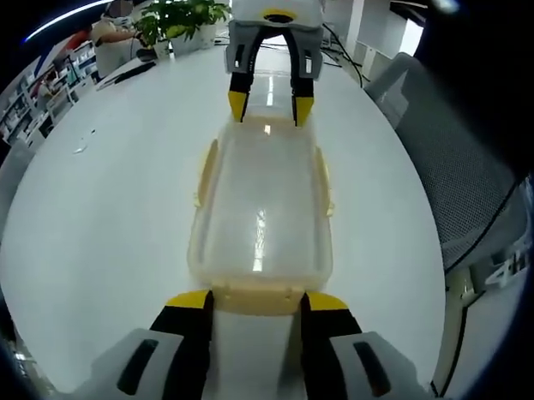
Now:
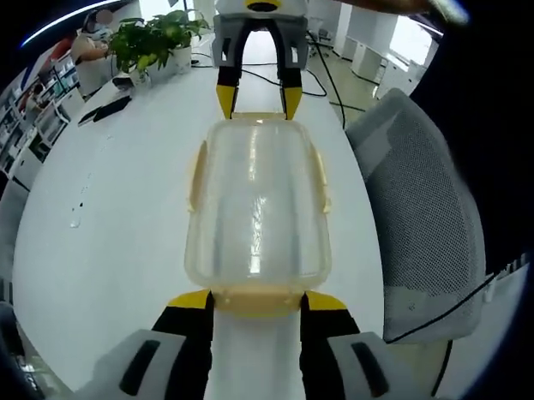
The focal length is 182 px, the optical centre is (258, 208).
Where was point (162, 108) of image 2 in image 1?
[189, 65]
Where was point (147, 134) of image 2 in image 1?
[174, 79]
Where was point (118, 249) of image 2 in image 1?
[125, 155]
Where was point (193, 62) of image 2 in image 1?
[216, 42]
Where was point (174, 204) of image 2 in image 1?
[201, 112]
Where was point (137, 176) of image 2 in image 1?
[162, 101]
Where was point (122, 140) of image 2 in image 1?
[146, 86]
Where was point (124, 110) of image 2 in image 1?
[148, 71]
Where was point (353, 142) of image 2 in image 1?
[374, 96]
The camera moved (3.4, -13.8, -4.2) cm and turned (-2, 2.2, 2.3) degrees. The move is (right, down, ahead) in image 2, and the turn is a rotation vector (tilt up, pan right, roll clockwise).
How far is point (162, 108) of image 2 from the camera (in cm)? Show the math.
Match in image 1: (189, 65)
Lens distortion: too large to triangulate
Depth: about 38.9 cm
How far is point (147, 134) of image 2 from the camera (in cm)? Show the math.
Match in image 1: (174, 79)
Lens distortion: too large to triangulate
Depth: about 33.9 cm
